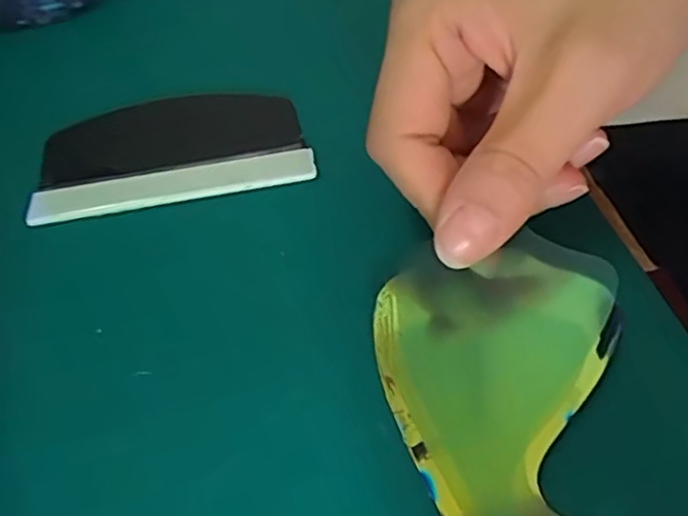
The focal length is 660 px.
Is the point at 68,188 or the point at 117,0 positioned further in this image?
the point at 117,0

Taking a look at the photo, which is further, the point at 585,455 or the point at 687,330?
the point at 687,330

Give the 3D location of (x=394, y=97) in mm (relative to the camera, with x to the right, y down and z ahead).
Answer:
(13, -41, 171)

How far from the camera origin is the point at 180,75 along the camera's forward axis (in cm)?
35.2

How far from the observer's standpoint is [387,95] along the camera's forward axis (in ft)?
0.56

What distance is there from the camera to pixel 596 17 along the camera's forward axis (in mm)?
161

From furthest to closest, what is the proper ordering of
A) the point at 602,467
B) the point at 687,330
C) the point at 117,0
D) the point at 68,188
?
the point at 117,0
the point at 68,188
the point at 687,330
the point at 602,467

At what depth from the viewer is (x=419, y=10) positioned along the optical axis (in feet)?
0.55

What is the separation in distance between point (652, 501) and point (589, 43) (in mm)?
109

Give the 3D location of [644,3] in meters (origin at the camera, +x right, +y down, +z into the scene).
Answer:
(0.076, -0.064, 0.166)

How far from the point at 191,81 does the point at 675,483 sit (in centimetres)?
29.5

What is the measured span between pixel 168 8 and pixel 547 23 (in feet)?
0.68

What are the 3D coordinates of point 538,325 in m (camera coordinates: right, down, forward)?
(0.059, 0.020, 0.200)

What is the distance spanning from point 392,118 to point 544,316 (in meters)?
0.08

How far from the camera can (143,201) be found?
0.700ft

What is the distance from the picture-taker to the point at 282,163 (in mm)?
221

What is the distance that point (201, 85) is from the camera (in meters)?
0.36

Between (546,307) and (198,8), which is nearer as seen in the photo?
(546,307)

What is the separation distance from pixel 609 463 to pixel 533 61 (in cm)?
9.9

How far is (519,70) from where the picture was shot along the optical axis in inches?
6.55

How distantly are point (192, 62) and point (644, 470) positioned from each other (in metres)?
0.28

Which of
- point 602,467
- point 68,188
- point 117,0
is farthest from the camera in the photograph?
point 117,0

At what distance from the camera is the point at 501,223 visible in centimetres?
16.5
